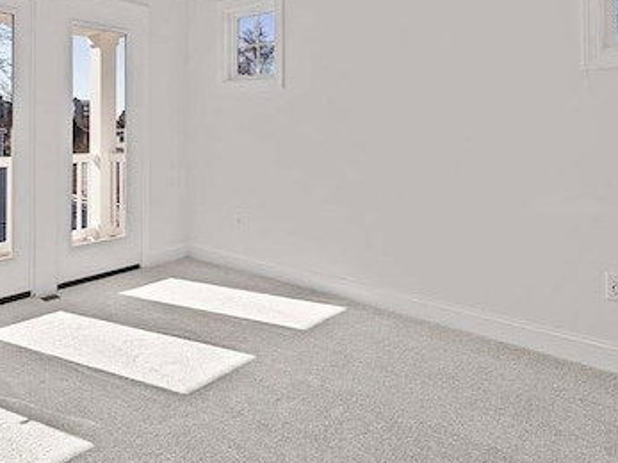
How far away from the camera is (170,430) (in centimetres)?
230

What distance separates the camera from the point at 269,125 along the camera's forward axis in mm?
4374

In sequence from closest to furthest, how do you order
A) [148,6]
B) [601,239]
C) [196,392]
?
[196,392] < [601,239] < [148,6]

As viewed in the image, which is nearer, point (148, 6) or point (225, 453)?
point (225, 453)

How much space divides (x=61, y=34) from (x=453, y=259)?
3121mm

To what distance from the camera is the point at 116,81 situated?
4.36 metres

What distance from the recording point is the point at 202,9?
184 inches

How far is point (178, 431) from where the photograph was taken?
7.54ft

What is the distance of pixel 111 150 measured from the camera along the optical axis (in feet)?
15.3

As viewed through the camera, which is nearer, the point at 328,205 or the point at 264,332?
the point at 264,332

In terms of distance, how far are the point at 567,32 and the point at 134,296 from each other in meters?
3.16

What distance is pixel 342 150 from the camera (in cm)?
401

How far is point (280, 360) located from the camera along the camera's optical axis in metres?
3.02

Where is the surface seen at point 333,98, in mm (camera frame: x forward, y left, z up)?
(3997, -168, 977)

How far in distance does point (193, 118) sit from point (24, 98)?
64.9 inches

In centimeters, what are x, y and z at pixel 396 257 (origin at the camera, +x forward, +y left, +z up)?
(386, -55, -15)

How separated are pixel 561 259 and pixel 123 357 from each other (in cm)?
242

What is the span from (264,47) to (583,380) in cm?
312

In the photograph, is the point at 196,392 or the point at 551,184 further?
the point at 551,184

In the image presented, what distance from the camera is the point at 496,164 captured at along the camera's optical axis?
3.41m

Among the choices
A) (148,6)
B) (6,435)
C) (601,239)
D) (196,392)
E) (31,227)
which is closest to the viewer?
(6,435)

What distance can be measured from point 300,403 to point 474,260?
1.53 meters

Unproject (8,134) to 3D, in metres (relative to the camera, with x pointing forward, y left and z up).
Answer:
(3.53, 2.11, 0.67)
